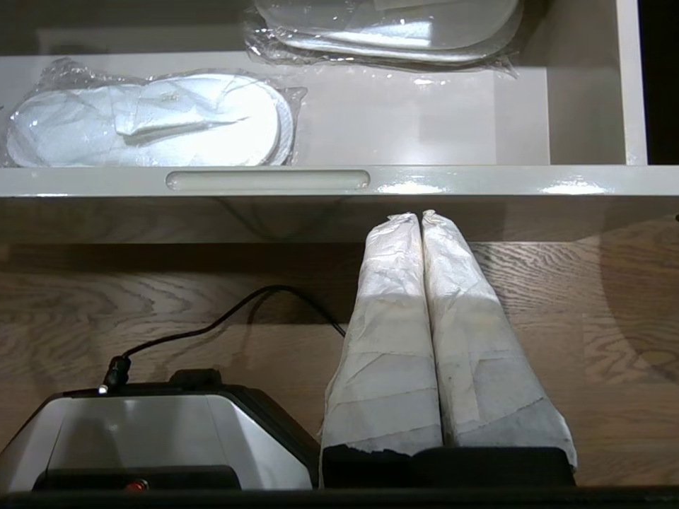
Taking the surface at [136, 182] as the reference, the surface at [114, 72] is farther away by 231 mm.
Relative to the camera, the slot handle @ [268, 181] sits at a depth of 282 mm.
From the lens, the surface at [568, 277] is about 803 mm away.
The 3D distance between the surface at [596, 295] and the slot handle @ [268, 181] comes to 736 mm.
